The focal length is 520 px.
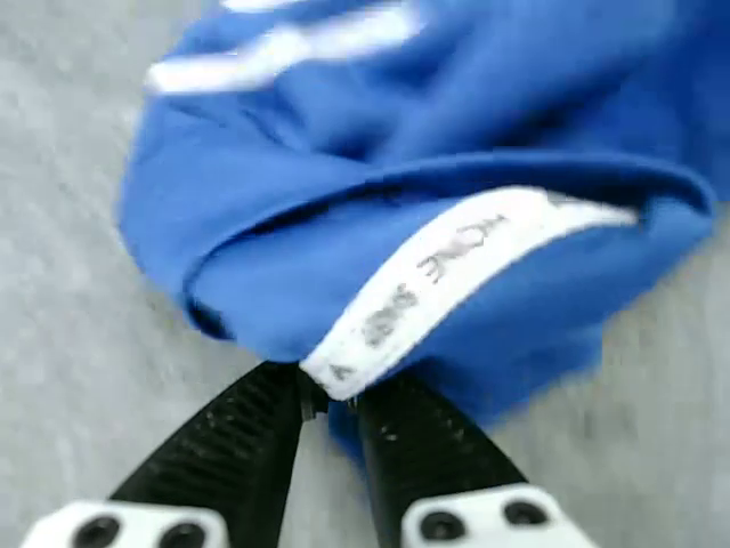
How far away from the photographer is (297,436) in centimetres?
10.9

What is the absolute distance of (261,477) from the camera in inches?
3.34

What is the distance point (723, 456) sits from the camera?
0.134 meters

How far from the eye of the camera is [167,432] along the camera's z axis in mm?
126

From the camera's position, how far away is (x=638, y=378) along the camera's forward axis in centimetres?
13.2

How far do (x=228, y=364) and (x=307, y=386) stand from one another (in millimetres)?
24

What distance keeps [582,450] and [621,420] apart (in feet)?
0.041

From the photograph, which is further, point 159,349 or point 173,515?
point 159,349

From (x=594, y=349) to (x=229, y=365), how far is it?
0.089 m

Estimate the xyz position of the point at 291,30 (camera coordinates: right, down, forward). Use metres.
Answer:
(-0.014, -0.055, 0.121)

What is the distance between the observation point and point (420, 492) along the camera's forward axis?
3.17 inches

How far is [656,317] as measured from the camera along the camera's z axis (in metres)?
0.132

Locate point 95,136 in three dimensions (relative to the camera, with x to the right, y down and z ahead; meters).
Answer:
(-0.061, -0.031, 0.123)

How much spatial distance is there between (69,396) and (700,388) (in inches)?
6.19

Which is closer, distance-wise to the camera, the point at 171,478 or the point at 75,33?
the point at 171,478

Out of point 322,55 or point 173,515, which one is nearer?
point 173,515

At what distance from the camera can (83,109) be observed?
0.123m
